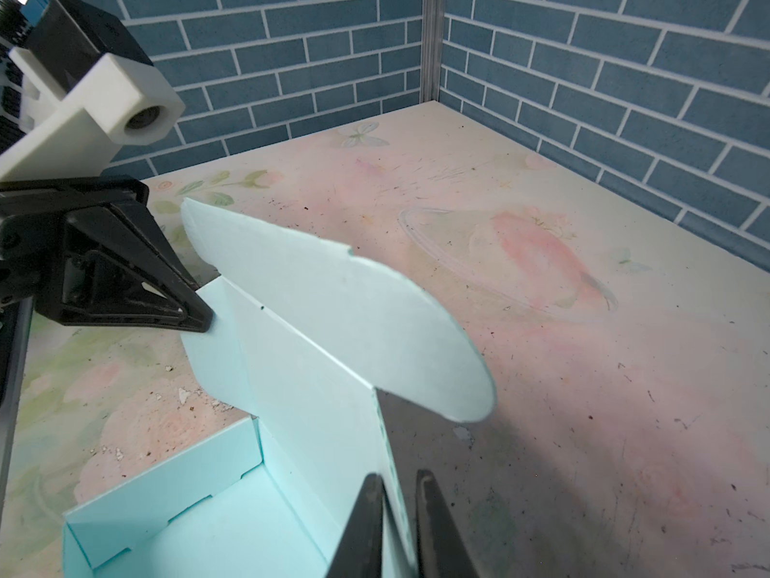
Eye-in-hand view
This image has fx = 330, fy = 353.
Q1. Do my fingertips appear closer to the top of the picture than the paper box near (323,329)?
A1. No.

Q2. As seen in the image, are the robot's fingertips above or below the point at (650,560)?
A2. The robot's fingertips appear above the point at (650,560) in the image.

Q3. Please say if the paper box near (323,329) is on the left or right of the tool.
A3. Going by the photo, left.

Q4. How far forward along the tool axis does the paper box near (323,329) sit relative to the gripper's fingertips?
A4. The paper box near (323,329) is 0.024 meters ahead.

